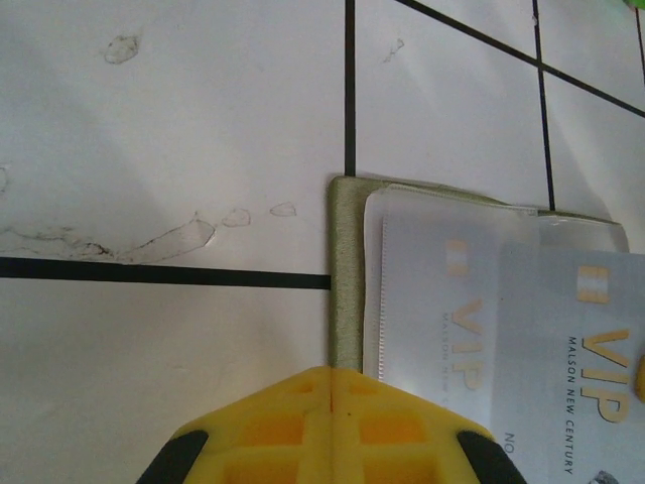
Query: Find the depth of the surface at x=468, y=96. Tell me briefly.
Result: The camera is separated from the surface at x=468, y=96 by 14.7cm.
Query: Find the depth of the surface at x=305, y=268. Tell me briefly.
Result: The camera is separated from the surface at x=305, y=268 by 10.6cm.
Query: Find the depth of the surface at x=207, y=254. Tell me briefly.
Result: The camera is separated from the surface at x=207, y=254 by 9.4cm.
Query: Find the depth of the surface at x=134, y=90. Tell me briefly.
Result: The camera is separated from the surface at x=134, y=90 by 9.1cm.
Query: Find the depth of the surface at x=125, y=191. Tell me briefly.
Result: The camera is separated from the surface at x=125, y=191 by 8.7cm.
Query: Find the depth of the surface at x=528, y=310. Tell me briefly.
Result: The camera is separated from the surface at x=528, y=310 by 12.6cm.
